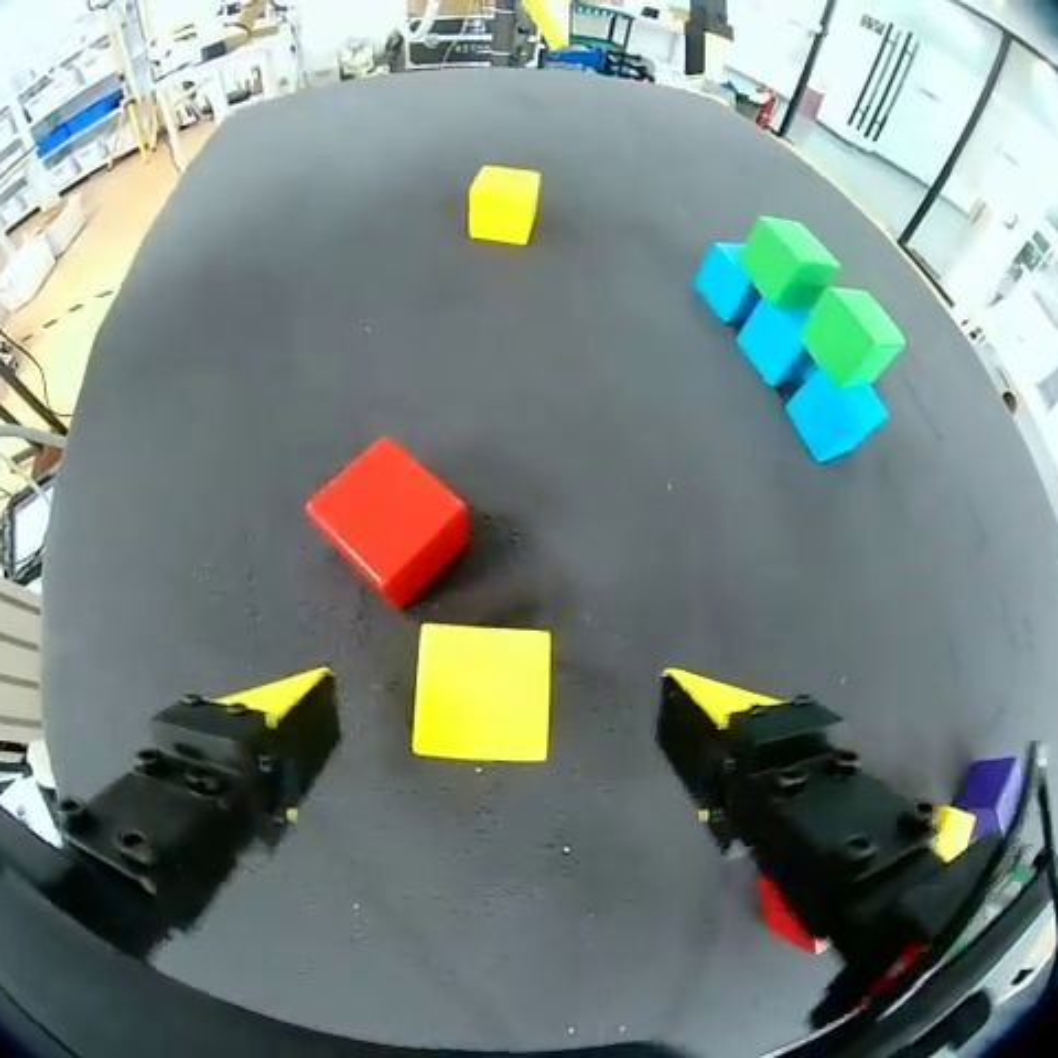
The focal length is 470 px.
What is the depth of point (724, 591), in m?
0.139
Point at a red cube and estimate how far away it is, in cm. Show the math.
Pixel: (386, 519)
Edge pixels: (350, 561), (435, 477)
Size in the image = √((435 - 350)² + (561 - 477)²) = 120 px
True size ≈ 2.9 cm
Depth = focal length · true size / size in the image = 470 · 2.9 / 120 = 11.4 cm
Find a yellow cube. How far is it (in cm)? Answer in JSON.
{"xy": [479, 691], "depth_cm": 9.3}
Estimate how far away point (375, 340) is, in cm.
17.0
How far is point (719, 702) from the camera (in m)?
0.078
